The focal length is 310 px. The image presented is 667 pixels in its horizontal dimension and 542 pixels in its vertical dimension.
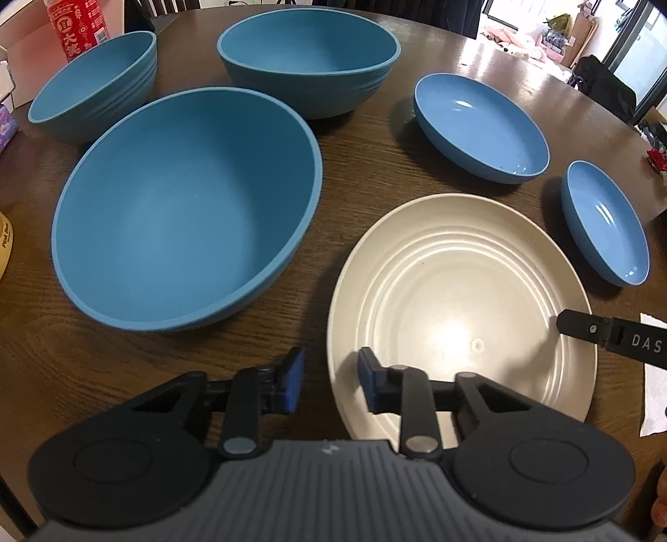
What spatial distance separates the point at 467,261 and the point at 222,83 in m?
0.29

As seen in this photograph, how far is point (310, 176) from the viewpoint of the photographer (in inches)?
5.61

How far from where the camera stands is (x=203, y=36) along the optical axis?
1.024ft

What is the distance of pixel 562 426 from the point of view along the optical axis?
53mm

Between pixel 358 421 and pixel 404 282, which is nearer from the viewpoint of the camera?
pixel 358 421

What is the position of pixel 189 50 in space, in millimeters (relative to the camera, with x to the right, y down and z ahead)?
(-186, -297, 294)

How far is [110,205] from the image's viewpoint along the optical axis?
0.490 ft

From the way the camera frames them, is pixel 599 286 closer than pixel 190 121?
No

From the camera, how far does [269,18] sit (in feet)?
0.69

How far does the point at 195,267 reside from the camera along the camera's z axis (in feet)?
0.59

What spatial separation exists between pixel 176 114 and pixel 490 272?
227mm

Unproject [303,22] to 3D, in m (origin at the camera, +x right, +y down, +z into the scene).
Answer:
(-0.028, -0.250, 0.228)

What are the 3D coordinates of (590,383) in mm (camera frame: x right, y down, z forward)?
(172, 70, 145)

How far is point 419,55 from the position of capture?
0.32m

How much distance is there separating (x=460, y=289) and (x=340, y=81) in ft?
0.50

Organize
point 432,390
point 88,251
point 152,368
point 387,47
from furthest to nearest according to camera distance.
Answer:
point 387,47, point 152,368, point 88,251, point 432,390

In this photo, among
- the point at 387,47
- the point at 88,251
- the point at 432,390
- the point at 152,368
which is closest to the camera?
the point at 432,390

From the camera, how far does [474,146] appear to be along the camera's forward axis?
24.7 cm

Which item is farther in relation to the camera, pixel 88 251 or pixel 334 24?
pixel 334 24

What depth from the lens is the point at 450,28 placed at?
29.72 inches

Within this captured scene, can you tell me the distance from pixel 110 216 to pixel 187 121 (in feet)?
0.25

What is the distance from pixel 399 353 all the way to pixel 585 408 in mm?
137

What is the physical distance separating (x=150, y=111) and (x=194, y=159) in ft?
0.15
